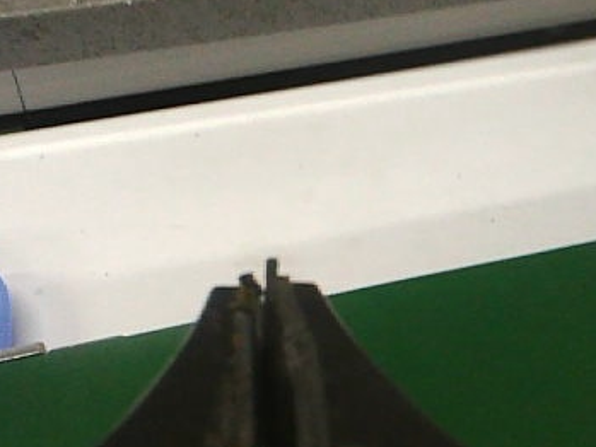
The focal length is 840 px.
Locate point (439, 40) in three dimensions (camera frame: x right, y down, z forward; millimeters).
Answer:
(95, -122, 555)

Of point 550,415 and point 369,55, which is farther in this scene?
point 369,55

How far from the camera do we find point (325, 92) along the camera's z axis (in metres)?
0.531

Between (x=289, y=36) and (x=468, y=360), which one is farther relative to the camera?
(x=289, y=36)

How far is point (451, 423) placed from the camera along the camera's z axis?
0.351 meters

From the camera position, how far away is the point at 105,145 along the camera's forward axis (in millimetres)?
507

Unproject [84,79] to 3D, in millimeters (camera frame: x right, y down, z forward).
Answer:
(-131, -88, 502)

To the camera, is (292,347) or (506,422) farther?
(506,422)

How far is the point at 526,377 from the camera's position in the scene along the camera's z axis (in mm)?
362

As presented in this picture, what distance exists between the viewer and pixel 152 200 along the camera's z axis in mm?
484

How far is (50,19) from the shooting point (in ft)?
1.466

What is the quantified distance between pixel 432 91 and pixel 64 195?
236mm

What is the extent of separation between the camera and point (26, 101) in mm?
507

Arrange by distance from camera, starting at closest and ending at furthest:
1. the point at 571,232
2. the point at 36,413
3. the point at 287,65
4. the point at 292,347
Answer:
the point at 292,347 < the point at 36,413 < the point at 571,232 < the point at 287,65

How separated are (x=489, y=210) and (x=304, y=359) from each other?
403 mm

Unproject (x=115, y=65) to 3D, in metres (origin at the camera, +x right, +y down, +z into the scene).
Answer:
(-0.111, -0.096, 0.498)

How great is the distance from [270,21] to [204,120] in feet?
0.252

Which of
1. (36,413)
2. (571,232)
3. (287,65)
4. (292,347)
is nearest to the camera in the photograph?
(292,347)

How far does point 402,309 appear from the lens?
37.7 centimetres

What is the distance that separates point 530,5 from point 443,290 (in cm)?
25.4

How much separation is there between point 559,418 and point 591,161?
20.0cm

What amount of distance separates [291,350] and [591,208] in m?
0.422

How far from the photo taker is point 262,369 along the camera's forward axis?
0.115 metres
